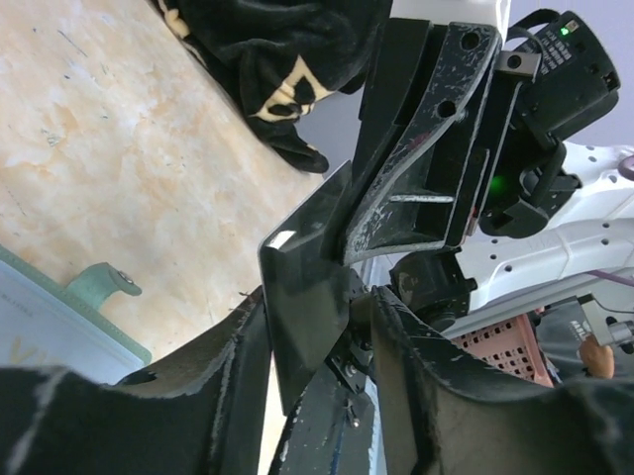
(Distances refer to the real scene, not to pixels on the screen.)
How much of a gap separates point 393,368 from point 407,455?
0.02m

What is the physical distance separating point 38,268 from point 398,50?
8.21 inches

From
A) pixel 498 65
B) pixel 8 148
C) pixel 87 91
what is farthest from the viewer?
pixel 87 91

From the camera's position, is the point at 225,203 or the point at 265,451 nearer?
the point at 265,451

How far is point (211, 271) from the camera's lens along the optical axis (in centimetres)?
34.7

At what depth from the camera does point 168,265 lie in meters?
0.31

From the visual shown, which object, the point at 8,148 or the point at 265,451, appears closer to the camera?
the point at 8,148

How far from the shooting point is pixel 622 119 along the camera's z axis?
0.64 m

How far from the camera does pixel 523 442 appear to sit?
1.68 inches

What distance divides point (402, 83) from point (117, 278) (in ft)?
0.54

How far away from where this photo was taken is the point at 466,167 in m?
0.20

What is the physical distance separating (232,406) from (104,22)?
39.4 cm

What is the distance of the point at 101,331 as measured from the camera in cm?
23.0

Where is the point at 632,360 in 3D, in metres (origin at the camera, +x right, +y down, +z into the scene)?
(0.681, 0.266, 0.907)

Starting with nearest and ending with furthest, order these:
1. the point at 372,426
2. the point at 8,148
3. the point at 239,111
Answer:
the point at 8,148, the point at 372,426, the point at 239,111

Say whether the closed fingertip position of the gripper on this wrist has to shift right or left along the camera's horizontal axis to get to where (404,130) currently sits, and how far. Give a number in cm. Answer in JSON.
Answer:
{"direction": "right", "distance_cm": 3.4}

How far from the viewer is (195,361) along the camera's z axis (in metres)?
0.08

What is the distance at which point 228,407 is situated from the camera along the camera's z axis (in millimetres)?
76

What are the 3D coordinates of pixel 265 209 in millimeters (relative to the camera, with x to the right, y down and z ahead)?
(-57, -32, 482)

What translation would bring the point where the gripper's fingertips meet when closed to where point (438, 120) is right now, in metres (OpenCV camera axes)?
(0.047, -0.066, 0.020)

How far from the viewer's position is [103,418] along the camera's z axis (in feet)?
0.13

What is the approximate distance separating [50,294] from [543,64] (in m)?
0.29

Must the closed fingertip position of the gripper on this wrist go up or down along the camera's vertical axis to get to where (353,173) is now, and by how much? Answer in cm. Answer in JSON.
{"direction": "up", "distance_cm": 4.4}

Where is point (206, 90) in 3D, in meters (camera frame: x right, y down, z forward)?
(-0.123, -0.164, 0.477)

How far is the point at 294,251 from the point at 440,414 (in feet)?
0.25

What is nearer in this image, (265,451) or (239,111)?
(265,451)

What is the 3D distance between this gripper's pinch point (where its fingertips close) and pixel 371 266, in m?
0.54
